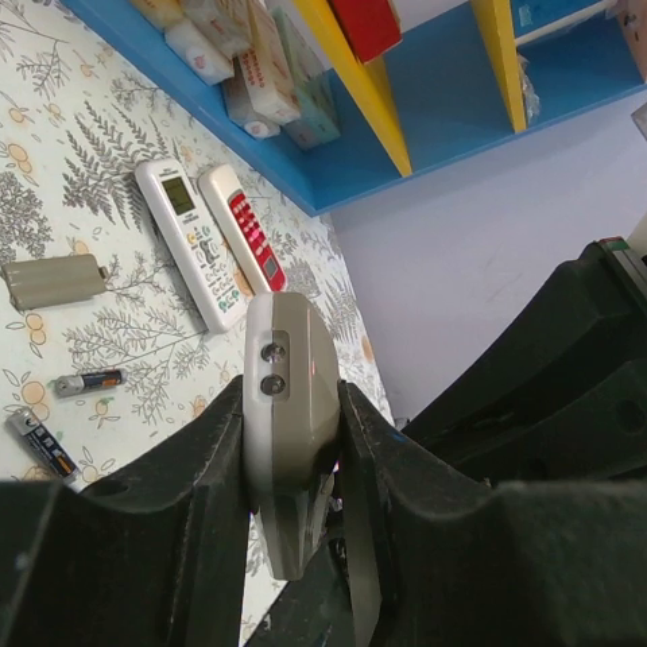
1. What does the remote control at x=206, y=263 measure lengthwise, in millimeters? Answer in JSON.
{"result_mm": 127}
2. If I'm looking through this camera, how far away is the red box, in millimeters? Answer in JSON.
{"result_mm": 457}
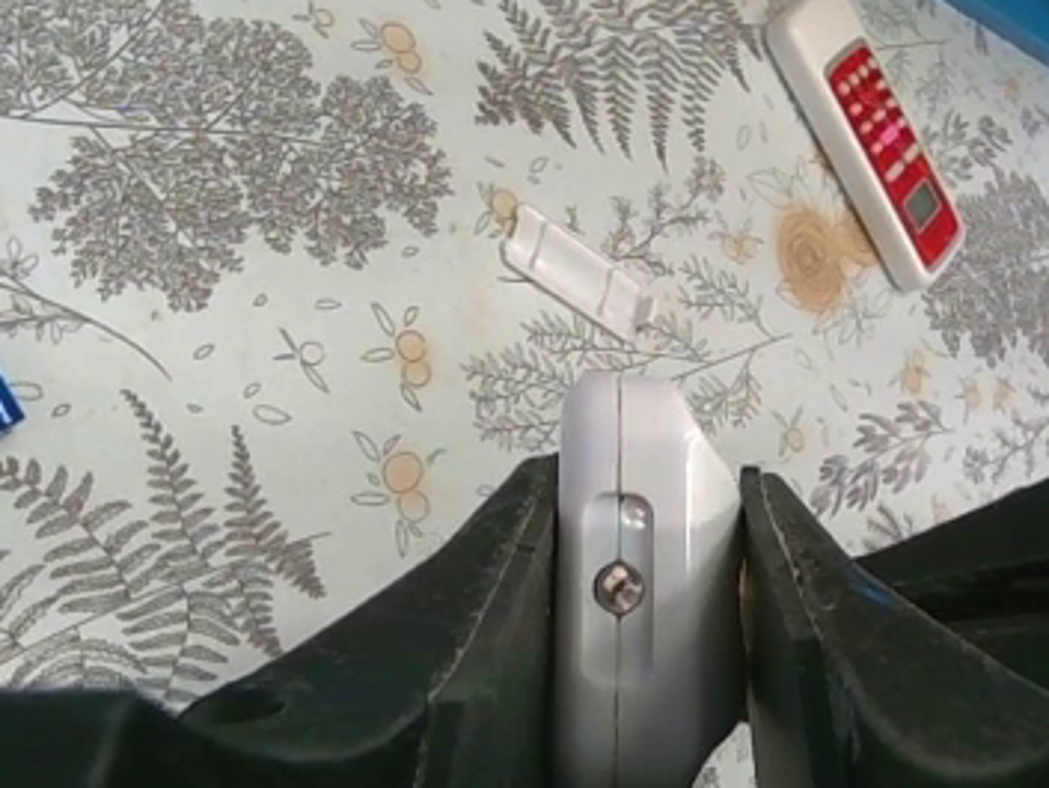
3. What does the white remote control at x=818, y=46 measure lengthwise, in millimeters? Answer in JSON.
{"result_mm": 131}
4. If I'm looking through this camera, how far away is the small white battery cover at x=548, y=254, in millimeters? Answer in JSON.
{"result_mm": 376}
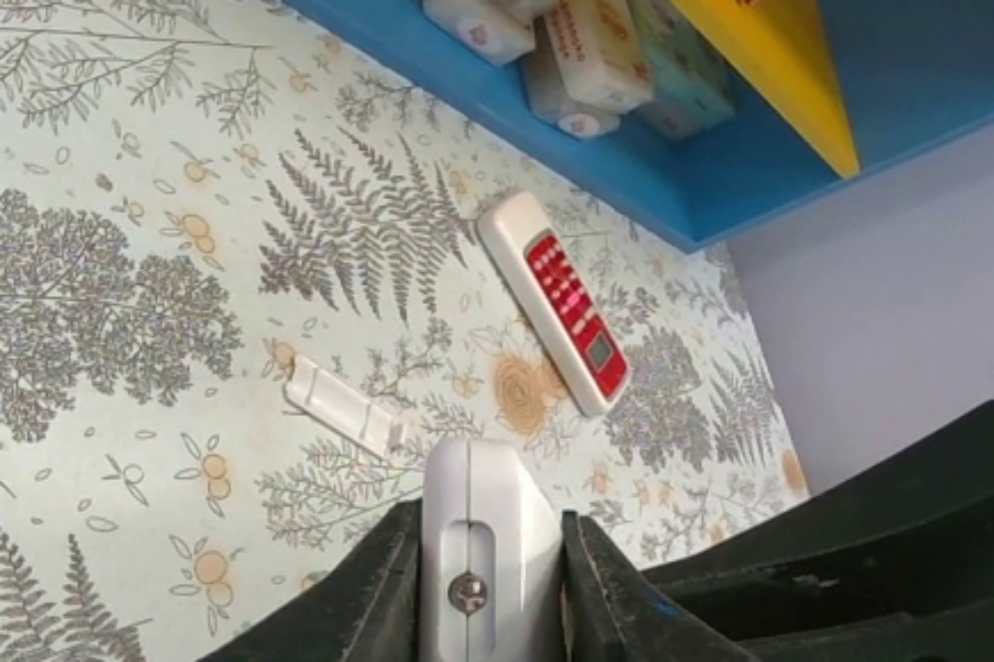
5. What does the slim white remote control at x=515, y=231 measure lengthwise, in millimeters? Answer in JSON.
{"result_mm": 131}
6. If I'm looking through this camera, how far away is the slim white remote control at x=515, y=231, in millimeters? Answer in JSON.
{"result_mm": 491}
